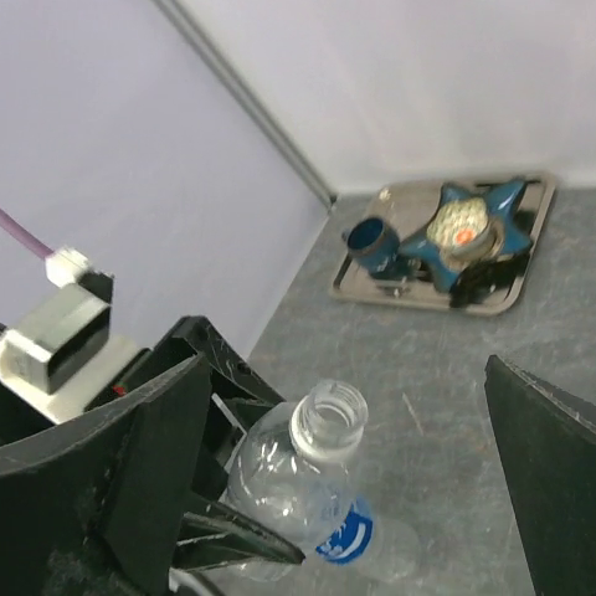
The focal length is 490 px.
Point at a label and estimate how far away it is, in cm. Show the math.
Location: (347, 545)
Opposite edges: (331, 561), (370, 513)
Size in the image = sqrt((370 - 331)^2 + (561 - 513)^2) = 62 px
Real size: about 5.4 cm
Distance = focal length * real size / size in the image = 490 * 5.4 / 62 = 42.7 cm
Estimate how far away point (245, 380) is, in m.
0.292
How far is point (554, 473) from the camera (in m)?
0.099
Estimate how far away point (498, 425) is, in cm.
13.6
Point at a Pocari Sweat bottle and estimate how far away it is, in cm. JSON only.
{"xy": [291, 484], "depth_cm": 22.1}
